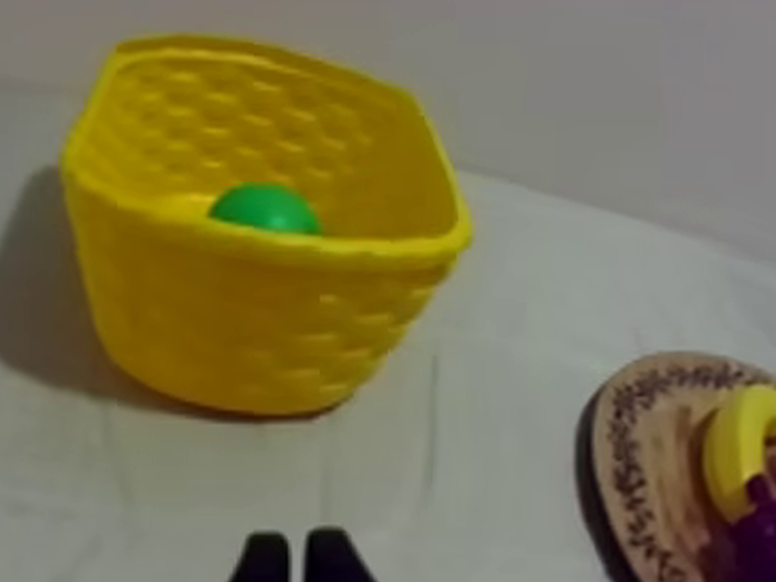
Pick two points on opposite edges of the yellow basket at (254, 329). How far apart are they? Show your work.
True size ≈ 17.3 cm
Edges: (61, 167), (433, 291)
Size in pixels = sqrt((433 - 61)^2 + (291 - 167)^2) = 392 px
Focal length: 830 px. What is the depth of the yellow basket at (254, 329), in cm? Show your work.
Distance = focal length * true size / size in pixels = 830 * 17.3 / 392 = 36.6 cm
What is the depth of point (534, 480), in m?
0.430
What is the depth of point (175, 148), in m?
0.520
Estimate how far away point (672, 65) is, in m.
0.633
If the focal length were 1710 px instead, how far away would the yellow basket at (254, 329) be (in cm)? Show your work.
Distance = focal length * true size / size in pixels = 1710 * 17.3 / 392 = 75.5 cm
